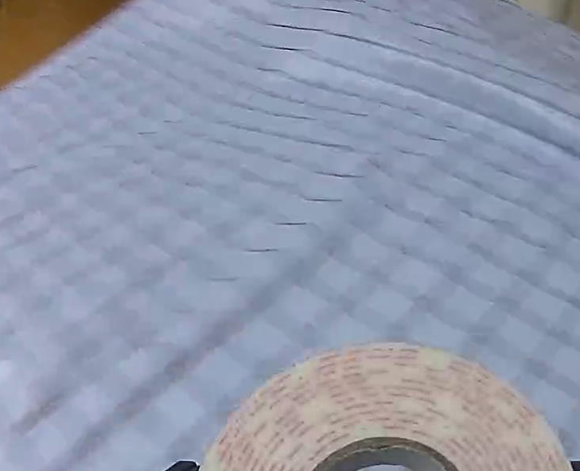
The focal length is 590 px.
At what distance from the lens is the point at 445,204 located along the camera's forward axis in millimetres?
439

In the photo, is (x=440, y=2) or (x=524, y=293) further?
(x=440, y=2)

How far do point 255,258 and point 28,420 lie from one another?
18.0 centimetres

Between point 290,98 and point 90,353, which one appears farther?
point 290,98

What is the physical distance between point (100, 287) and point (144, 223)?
7.4 cm

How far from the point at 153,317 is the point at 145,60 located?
442mm

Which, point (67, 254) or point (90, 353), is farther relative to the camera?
point (67, 254)

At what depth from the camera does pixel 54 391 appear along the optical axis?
1.048 feet

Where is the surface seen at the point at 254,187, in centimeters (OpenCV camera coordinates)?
(-2.8, -3.9, 47.5)

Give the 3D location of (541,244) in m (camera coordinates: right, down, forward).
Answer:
(0.180, 0.003, 0.402)

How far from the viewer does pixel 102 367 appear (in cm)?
33.3

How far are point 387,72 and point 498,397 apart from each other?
1.721ft

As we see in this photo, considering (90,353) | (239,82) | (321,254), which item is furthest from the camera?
(239,82)

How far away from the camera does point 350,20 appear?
651 millimetres

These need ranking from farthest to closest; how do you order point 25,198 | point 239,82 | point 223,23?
point 223,23, point 239,82, point 25,198

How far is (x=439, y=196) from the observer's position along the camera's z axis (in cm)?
44.9

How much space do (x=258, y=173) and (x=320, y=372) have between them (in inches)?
14.99

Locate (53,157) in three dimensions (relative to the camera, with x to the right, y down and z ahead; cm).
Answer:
(-22.8, -8.0, 53.9)

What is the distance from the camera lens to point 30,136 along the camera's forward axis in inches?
22.44

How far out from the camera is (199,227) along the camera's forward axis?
0.434 m

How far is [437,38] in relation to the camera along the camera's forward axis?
0.602m

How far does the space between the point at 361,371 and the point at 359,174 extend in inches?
14.17

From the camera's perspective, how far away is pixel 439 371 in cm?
11.8
